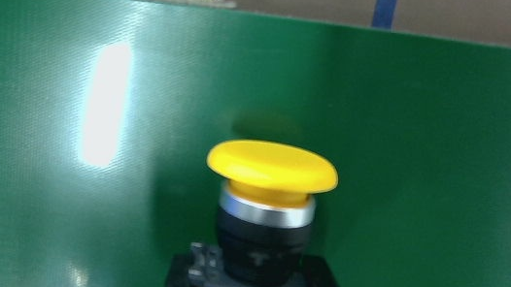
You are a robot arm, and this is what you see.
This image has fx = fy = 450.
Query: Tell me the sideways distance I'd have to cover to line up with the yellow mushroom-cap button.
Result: 0.3 cm right
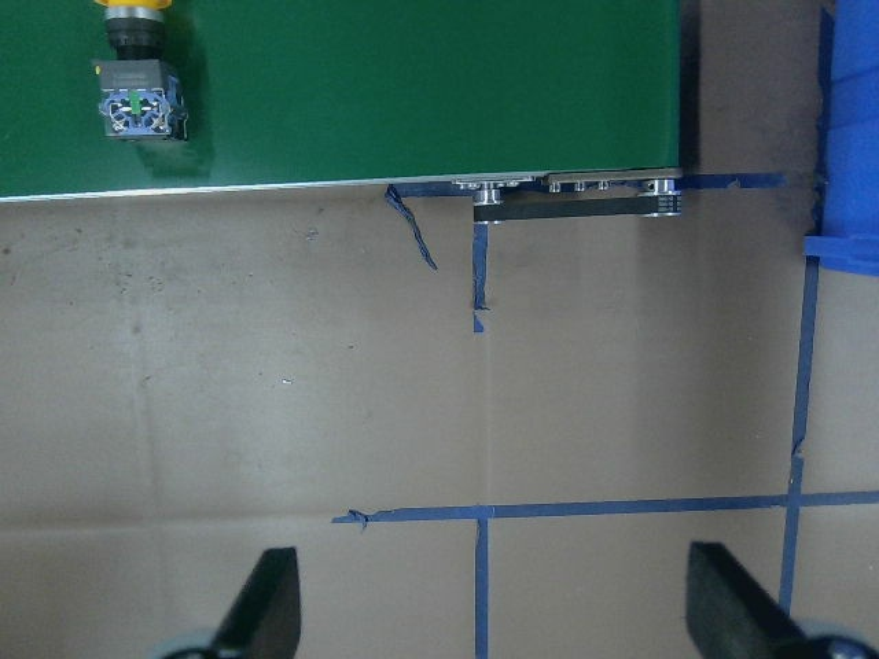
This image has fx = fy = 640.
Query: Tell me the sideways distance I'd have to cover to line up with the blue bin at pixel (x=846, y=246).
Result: 24.4 cm right
